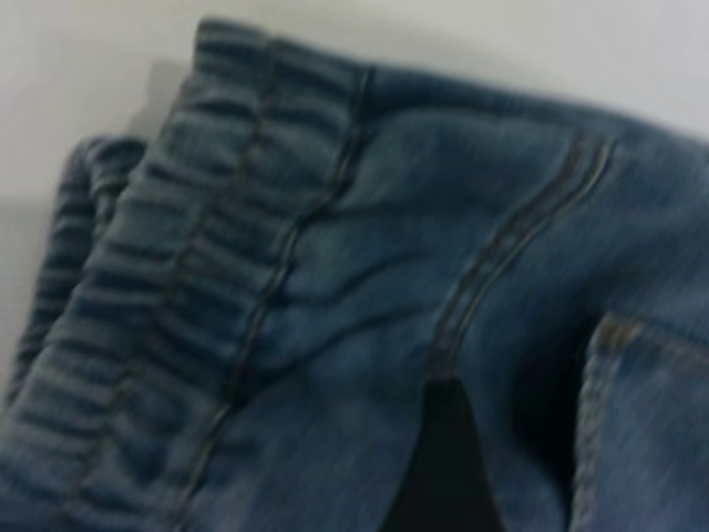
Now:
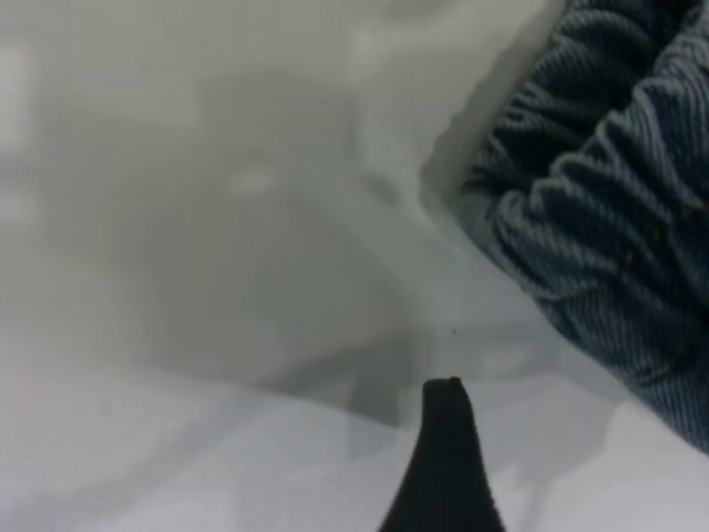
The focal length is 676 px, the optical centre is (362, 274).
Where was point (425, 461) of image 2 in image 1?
on the gripper
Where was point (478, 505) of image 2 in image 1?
on the gripper
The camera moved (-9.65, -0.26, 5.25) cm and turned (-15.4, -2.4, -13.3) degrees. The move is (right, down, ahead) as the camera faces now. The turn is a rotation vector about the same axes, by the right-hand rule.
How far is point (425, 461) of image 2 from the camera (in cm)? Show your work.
Same point in image 1: it moves with the camera, so can't triangulate
Depth by eye ≈ 9.8 cm
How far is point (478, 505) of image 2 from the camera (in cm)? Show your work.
Same point in image 1: it moves with the camera, so can't triangulate
Depth by eye ≈ 8.7 cm
